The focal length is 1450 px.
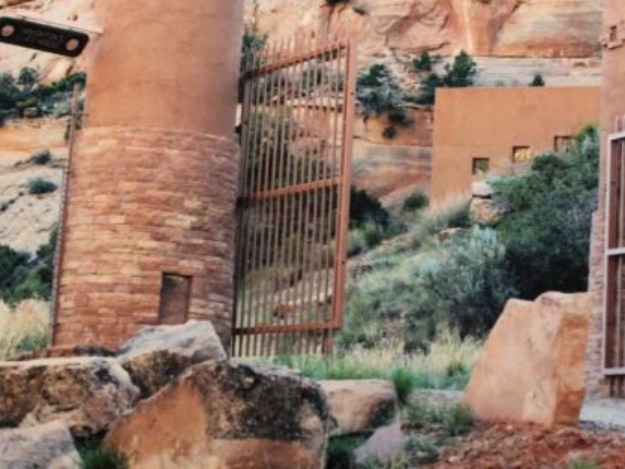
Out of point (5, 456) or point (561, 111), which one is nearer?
point (5, 456)

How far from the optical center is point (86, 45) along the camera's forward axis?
12.9 metres

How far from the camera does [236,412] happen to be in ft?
24.5

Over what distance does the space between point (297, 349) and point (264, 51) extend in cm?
288

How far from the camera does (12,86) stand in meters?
43.6

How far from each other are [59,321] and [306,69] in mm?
3143

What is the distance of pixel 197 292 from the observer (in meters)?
12.3

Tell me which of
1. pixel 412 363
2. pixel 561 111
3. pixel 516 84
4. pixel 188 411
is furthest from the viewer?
pixel 516 84

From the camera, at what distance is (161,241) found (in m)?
12.2

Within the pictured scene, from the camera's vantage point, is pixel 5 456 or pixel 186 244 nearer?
pixel 5 456

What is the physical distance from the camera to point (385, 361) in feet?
39.0

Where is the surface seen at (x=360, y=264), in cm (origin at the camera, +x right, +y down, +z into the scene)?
(86, 54, 2591)

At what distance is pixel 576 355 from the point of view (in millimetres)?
7860

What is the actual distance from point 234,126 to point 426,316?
7.01 meters

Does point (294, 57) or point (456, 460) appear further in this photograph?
point (294, 57)

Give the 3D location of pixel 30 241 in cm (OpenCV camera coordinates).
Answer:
(-651, 17, 3342)

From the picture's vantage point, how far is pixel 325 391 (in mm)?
8540

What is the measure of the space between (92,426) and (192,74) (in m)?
4.82

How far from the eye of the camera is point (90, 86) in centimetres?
1295

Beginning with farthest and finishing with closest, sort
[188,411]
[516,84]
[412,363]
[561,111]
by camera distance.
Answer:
[516,84] > [561,111] > [412,363] > [188,411]

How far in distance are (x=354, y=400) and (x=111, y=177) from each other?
4.44 meters

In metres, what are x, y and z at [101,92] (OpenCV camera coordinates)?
(-1.86, -1.25, 12.73)

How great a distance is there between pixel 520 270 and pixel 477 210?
605 centimetres
